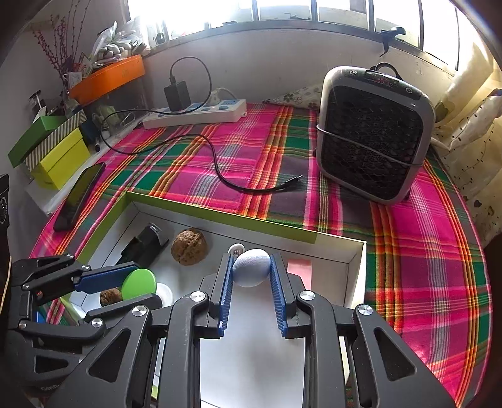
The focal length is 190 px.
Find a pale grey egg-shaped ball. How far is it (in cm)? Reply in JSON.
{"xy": [251, 267], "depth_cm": 10.5}
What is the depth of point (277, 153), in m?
0.260
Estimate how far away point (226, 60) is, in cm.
38.4
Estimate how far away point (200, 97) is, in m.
0.476
